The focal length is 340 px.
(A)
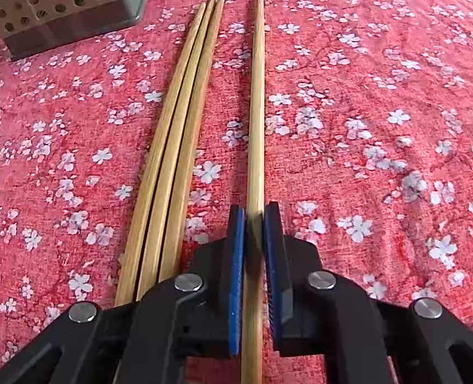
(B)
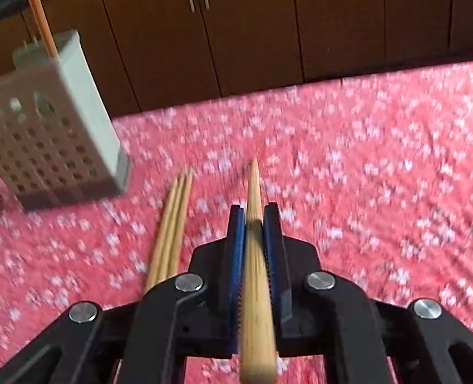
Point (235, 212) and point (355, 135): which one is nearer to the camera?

Point (235, 212) is closer to the camera.

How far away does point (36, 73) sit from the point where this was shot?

Point (36, 73) sits about 211 millimetres away.

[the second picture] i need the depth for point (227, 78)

Around 1433 millimetres.

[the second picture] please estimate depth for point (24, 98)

Roughly 224 millimetres from the viewpoint.

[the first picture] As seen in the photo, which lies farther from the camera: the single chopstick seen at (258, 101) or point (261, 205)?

The single chopstick seen at (258, 101) lies farther out.

